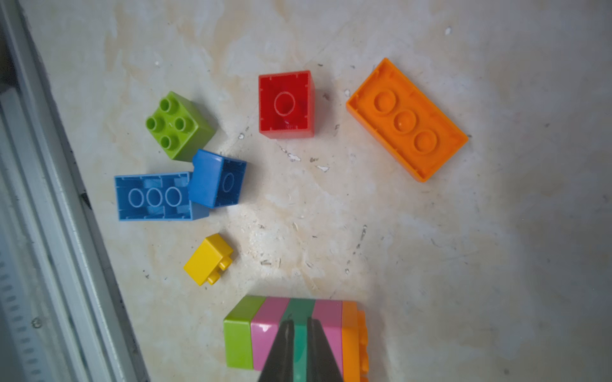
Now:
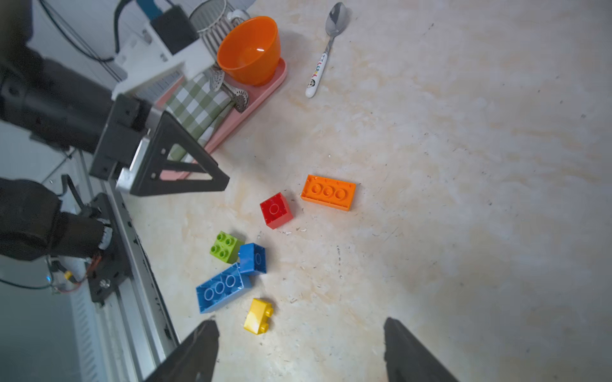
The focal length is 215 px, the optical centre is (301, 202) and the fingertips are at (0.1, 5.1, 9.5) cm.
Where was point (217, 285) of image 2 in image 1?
[151, 192]
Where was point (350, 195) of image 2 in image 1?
[439, 155]
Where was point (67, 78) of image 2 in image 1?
out of view
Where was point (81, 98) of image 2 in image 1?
out of view
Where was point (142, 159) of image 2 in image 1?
out of view
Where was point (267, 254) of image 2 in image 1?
[247, 174]
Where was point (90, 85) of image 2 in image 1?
out of view
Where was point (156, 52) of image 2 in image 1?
out of view
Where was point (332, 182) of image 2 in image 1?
[422, 106]
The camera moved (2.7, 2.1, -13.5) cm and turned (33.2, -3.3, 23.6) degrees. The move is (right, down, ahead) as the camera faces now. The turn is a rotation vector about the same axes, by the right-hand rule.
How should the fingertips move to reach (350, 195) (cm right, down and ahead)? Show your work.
Same point in image 1: (439, 155)
Lens distortion: small
Corrected for the turn = (439, 155) rotated by (-33.2, 3.3, -23.6) degrees = (447, 224)
Disparity in x = 447 - 350 = 97 px
Pixels from centre = 447 - 301 = 146 px
Depth = (focal length · move right - pixels from centre · move ahead) / disparity = (215 · 2.7 - 146 · (-13.5)) / 97 = (580.5 - (-1971)) / 97 = 2551.5 / 97 = 26.3 cm
Right of the camera ≈ 5.9 cm
Down from the camera ≈ -0.7 cm
From the fingertips = (right, down, depth) - fingertips = (5.9, -0.7, 26.3) - (0.1, 5.1, 9.5) = (5.8, -5.8, 16.8) cm
Between the fingers? no
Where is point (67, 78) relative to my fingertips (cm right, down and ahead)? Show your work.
Same point in image 1: out of view, so can't triangulate
Depth by eye ≈ 15.6 cm
Right of the camera ≈ -17.1 cm
Down from the camera ≈ -8.4 cm
From the fingertips = (right, down, depth) - fingertips = (-17.1, -8.4, 15.6) - (0.1, 5.1, 9.5) = (-17.2, -13.5, 6.1) cm
Between the fingers? no
